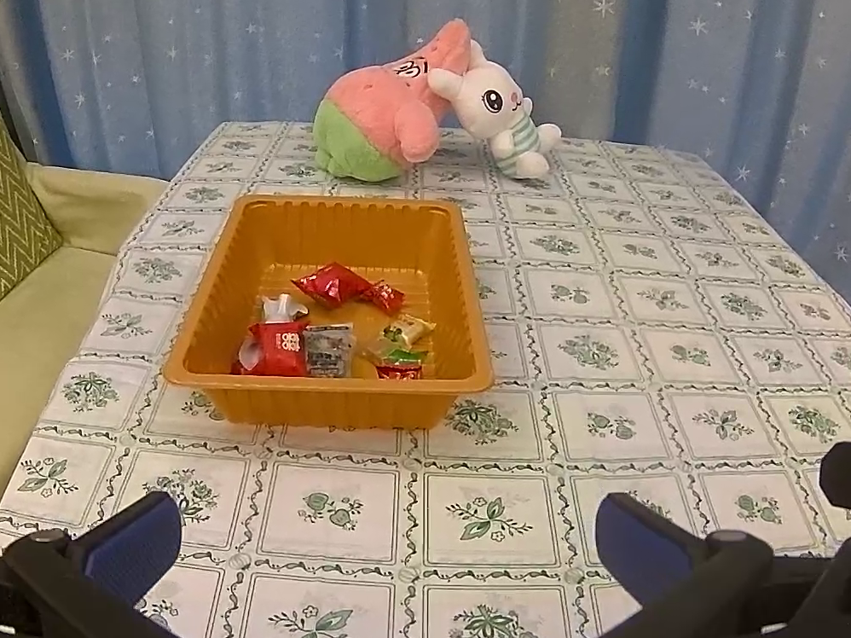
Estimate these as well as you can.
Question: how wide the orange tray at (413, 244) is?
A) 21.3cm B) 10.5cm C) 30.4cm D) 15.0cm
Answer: A)

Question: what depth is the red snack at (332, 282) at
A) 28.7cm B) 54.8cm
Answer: B)

